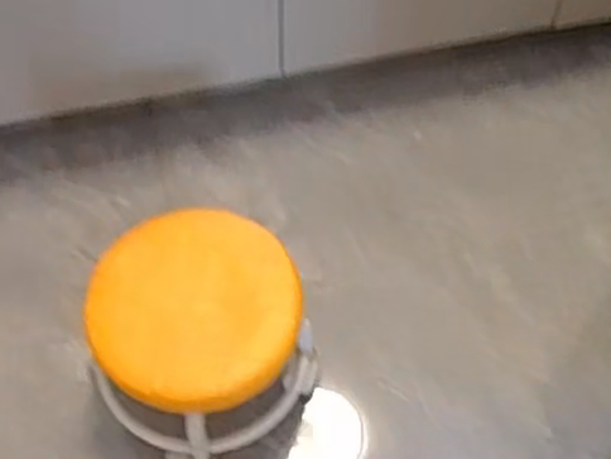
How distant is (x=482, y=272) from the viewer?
3.956 ft

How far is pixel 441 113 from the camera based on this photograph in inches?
52.63

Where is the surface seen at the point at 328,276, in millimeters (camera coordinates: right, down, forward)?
(34, 68, 1230)

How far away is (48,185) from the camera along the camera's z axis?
1.274 m

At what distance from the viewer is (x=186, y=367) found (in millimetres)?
936

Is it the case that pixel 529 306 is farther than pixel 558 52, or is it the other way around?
pixel 558 52

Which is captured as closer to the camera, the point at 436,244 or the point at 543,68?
the point at 436,244

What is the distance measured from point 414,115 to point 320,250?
0.280m

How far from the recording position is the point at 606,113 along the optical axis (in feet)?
4.479

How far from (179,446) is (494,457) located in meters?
0.400

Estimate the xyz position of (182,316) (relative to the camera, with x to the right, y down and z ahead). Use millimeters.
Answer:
(-141, 100, 963)

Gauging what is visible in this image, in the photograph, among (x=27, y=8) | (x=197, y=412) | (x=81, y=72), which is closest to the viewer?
(x=197, y=412)

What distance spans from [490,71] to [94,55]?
0.645 meters

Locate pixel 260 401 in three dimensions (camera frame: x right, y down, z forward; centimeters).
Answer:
(-5.6, 21.4, 105.4)

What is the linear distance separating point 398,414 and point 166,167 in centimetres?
52.6

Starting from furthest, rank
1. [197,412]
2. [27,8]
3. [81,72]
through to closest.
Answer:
1. [81,72]
2. [27,8]
3. [197,412]

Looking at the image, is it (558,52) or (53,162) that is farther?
(558,52)

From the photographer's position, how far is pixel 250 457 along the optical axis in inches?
42.62

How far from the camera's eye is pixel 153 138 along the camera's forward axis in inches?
52.49

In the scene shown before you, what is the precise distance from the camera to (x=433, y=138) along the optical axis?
51.60 inches

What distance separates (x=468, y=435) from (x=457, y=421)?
0.075ft

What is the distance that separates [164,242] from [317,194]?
359 millimetres

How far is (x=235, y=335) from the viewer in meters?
0.958
